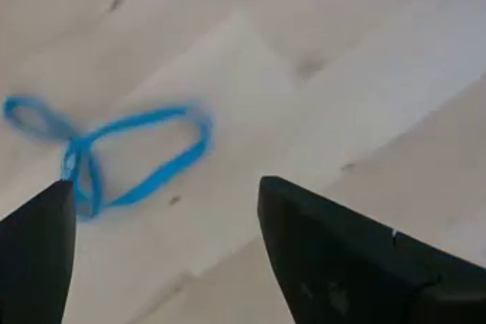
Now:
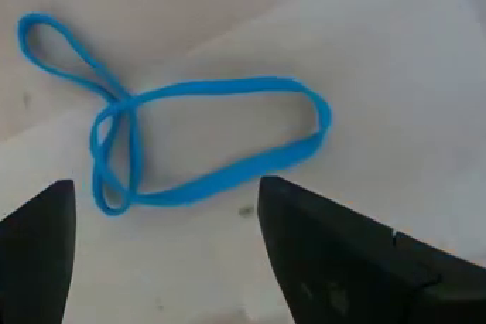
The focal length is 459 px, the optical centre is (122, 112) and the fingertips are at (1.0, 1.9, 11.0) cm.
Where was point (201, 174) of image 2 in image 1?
[141, 181]
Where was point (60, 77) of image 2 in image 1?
[35, 135]
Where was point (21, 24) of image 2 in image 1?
[5, 106]
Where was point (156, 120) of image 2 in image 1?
[103, 151]
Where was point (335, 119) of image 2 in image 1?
[212, 129]
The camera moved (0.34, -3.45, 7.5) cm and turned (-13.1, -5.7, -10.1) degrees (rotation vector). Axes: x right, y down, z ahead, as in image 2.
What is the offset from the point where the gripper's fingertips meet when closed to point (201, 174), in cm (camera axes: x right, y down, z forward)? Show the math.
Same point in image 1: (141, 181)
Lens distortion: small
Corrected for the turn = (141, 181) rotated by (13.1, 5.7, 10.1) degrees = (183, 82)
Shift in y = 82 - 174 = -92 px
Pixels from centre = 82 - 112 = -30 px
Depth = (focal length * move down - pixels from centre * move ahead) / shift = (459 * (-3.45) - (-30) * 7.5) / (-92) = (-1583.55 - (-225)) / (-92) = -1358.55 / (-92) = 14.8 cm
Right of the camera = (x - centre x) * depth / focal length = (201 - 122) * 14.8 / 459 = 2.5 cm
Down from the camera = (y - centre y) * depth / focal length = (174 - 112) * 14.8 / 459 = 2.0 cm
From the fingertips = (right, down, depth) - fingertips = (2.5, 2.0, 14.8) - (1.0, 1.9, 11.0) = (1.5, 0.1, 3.8) cm
Is that point where the fingertips would close? no
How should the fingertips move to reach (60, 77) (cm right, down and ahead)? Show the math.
Same point in image 1: (35, 135)
Lens distortion: small
Corrected for the turn = (35, 135) rotated by (13.1, 5.7, 10.1) degrees = (87, 18)
Shift in y = 18 - 77 = -59 px
Pixels from centre = 18 - 112 = -94 px
Depth = (focal length * move down - pixels from centre * move ahead) / shift = (459 * (-3.45) - (-94) * 7.5) / (-59) = (-1583.55 - (-705)) / (-59) = -878.55 / (-59) = 14.9 cm
Right of the camera = (x - centre x) * depth / focal length = (60 - 122) * 14.9 / 459 = -2.0 cm
Down from the camera = (y - centre y) * depth / focal length = (77 - 112) * 14.9 / 459 = -1.1 cm
From the fingertips = (right, down, depth) - fingertips = (-2.0, -1.1, 14.9) - (1.0, 1.9, 11.0) = (-3.0, -3.0, 3.9) cm
Is that point where the fingertips would close? no
